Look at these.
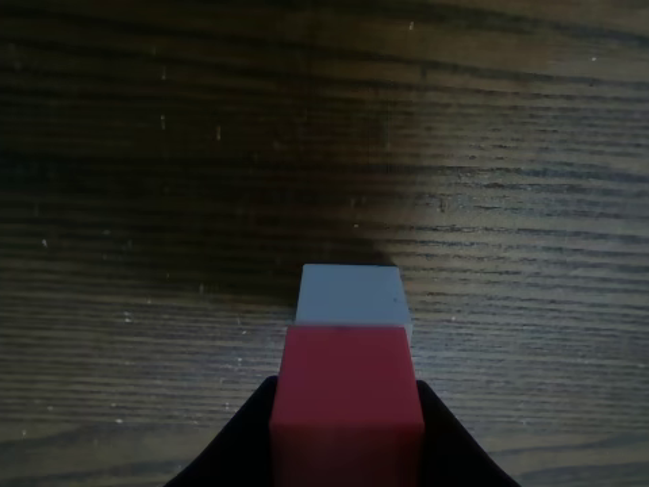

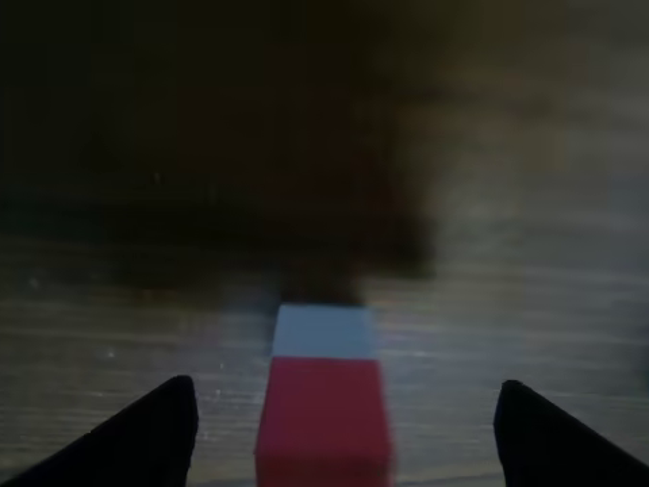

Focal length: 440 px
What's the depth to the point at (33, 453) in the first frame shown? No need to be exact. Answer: Estimated at 6 in.
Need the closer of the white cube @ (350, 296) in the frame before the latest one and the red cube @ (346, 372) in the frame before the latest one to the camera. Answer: The red cube.
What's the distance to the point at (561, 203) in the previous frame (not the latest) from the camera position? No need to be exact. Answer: I'd estimate 4 in.
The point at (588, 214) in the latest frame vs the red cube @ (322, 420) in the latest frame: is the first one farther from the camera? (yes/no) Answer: Yes
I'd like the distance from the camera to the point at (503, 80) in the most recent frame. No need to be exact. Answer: It's roughly 4 in from the lens.
